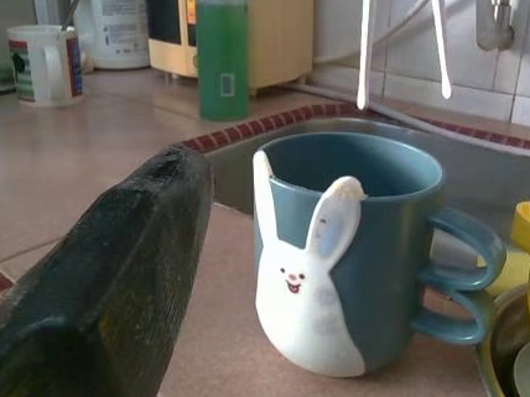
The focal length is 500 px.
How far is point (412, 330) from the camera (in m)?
0.215
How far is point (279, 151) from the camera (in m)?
0.233
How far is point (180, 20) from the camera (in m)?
0.700
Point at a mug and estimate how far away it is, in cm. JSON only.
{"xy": [351, 207], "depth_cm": 17.8}
